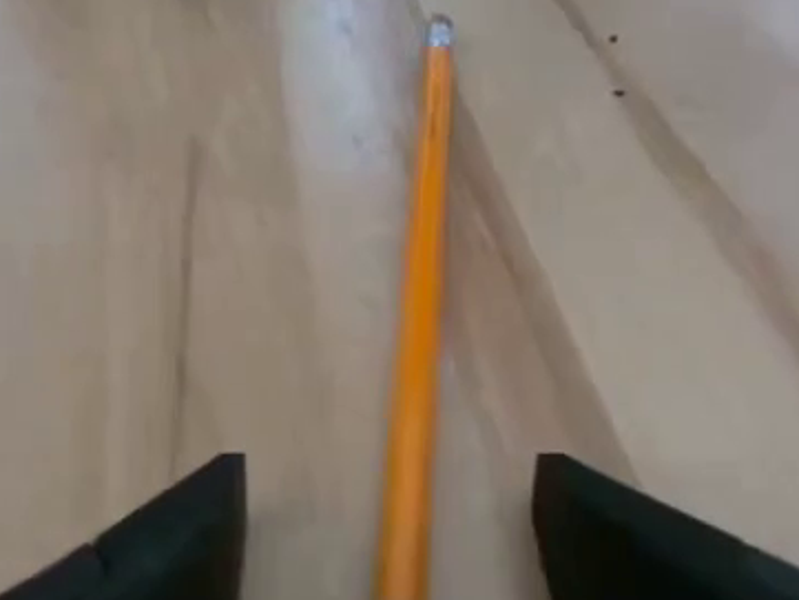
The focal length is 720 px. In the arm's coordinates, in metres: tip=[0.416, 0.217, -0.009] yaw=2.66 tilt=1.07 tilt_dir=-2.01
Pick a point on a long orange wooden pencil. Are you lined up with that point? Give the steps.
Long orange wooden pencil: pixel (401, 570)
Going straight down, the gripper lands at: (389, 481)
Gap right in the picture ≈ 0.000 m
Gap up in the picture ≈ -0.016 m
Picture right, in the arm's axes = (cos(yaw), sin(yaw)) = (cos(2.66), sin(2.66)) = (-0.886, 0.463)
Picture up, in the arm's axes = (-sin(yaw), cos(yaw)) = (-0.463, -0.886)
Move = gap right * picture right + gap up * picture up = 0.000 * (-0.886, 0.463) + (-0.016) * (-0.463, -0.886) = (0.007, 0.014) m
Goal = tip + move = (0.416, 0.217) + (0.007, 0.014) = (0.423, 0.231) m
Length of the move = sqrt(0.007^2 + 0.014^2) = 0.016 m
Lined up (within 0.02 m)? 0.016 < 0.02, so yes
